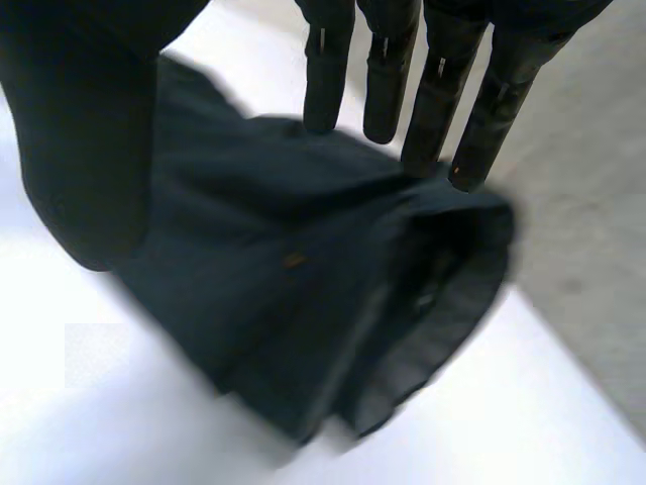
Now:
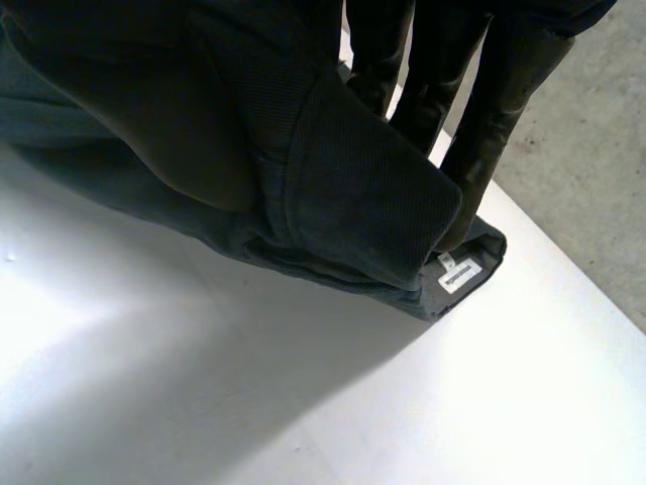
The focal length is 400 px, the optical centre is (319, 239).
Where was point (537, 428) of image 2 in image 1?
out of view
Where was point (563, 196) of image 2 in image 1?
[607, 342]
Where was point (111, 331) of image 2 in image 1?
[191, 465]
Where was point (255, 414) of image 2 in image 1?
out of view
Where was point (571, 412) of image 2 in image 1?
out of view
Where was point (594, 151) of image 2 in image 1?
[640, 304]
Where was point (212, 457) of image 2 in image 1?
out of view
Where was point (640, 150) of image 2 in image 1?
out of view
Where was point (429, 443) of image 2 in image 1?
out of view
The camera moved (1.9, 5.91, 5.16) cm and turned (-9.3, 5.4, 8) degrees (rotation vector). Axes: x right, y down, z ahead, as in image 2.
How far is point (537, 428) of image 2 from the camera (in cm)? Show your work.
Match in image 1: out of view, so can't triangulate
Depth by eye ≈ 30.0 cm
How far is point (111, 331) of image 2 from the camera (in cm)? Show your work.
Match in image 1: (191, 465)
Lens distortion: small
Without the rotation = (191, 465) rotated by (9.3, -5.4, -8) degrees = (187, 408)
Disparity in y = 408 − 331 = 77 px
Pixels from centre = 408 − 239 = 169 px
Depth = (focal length × move down − pixels from centre × move ahead) / disparity = (400 × 5.91 − 169 × 5.16) / 77 = (2364 − 872.04) / 77 = 1491.96 / 77 = 19.4 cm
